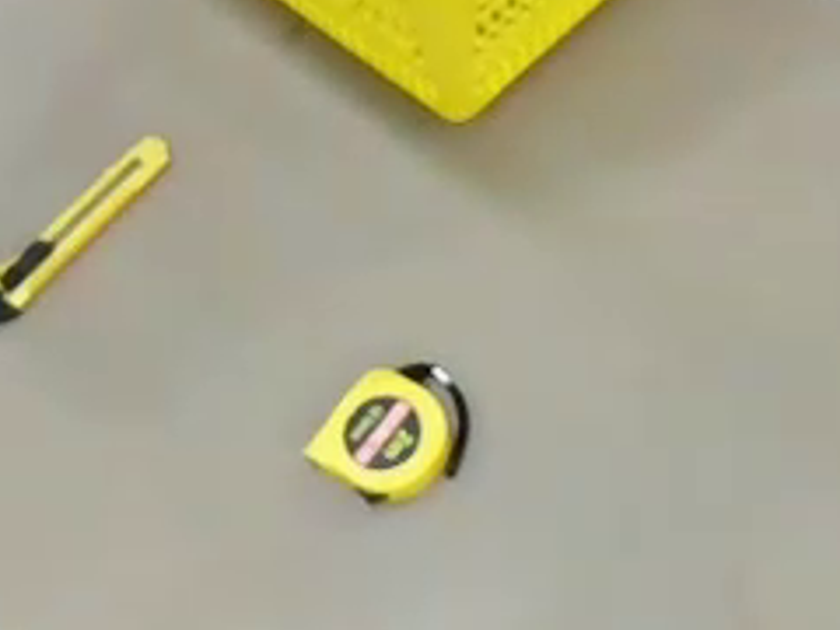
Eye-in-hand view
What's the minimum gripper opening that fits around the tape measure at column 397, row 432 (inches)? About 2.6 in
